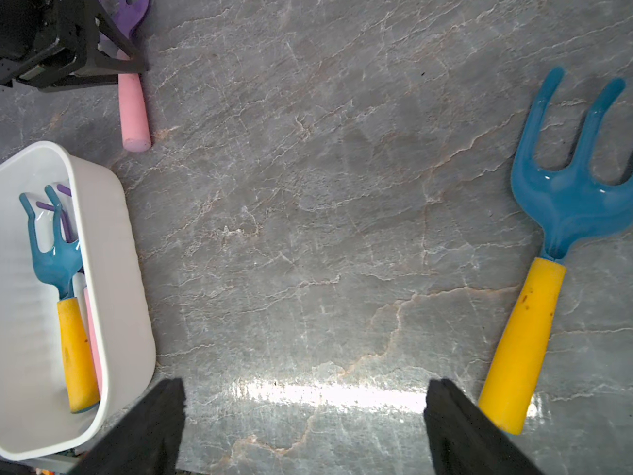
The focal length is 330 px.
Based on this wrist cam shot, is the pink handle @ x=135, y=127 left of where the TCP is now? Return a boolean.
True

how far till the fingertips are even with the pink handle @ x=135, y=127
Close to 26.0 cm.

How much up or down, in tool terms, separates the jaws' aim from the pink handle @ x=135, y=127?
Target offset 1.7 cm up.

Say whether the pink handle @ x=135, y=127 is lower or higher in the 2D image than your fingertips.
The pink handle @ x=135, y=127 is higher in the 2D image.

